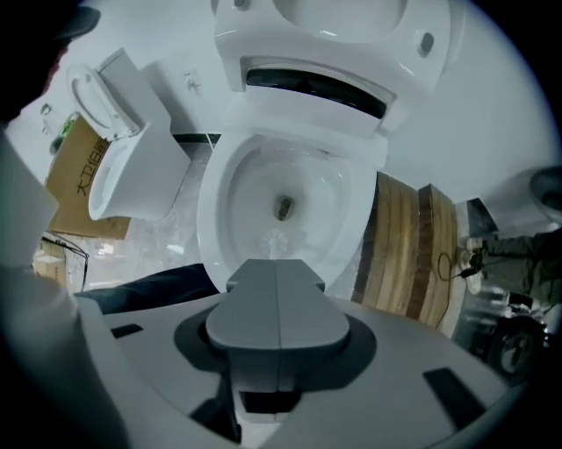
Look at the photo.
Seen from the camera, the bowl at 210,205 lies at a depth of 10.1 inches.
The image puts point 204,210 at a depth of 10.0 inches.
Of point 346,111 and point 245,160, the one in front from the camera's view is point 346,111.
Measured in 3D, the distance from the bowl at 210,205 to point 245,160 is 6.3 inches.
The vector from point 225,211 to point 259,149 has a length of 7.9 inches.
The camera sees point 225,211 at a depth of 11.3 inches.
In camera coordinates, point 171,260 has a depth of 24.6 inches.
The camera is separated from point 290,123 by 9.7 inches.
